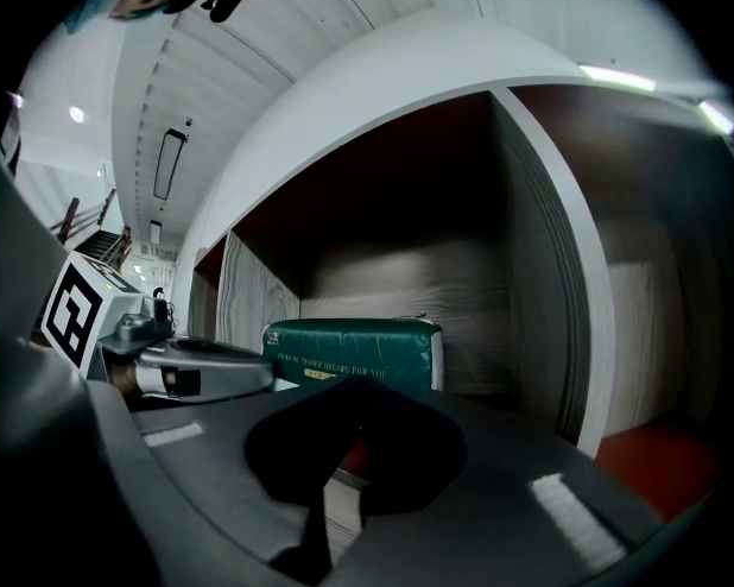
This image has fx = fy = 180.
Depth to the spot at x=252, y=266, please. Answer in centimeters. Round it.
I'd estimate 23 cm.
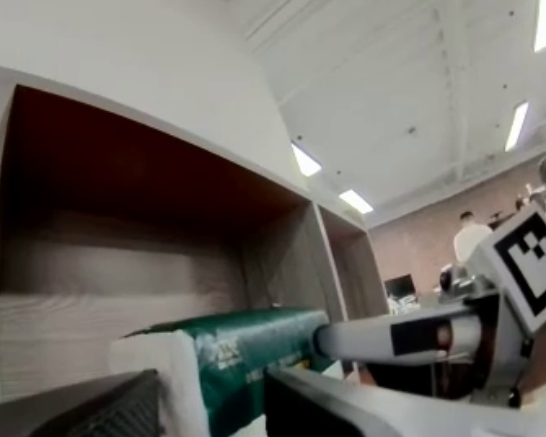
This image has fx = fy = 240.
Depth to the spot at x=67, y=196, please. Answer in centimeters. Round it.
I'd estimate 17 cm.
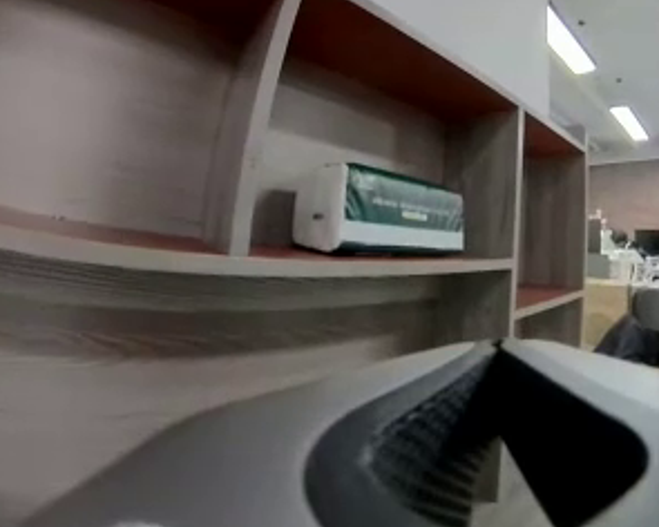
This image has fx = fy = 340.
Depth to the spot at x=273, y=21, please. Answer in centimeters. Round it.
I'd estimate 22 cm.
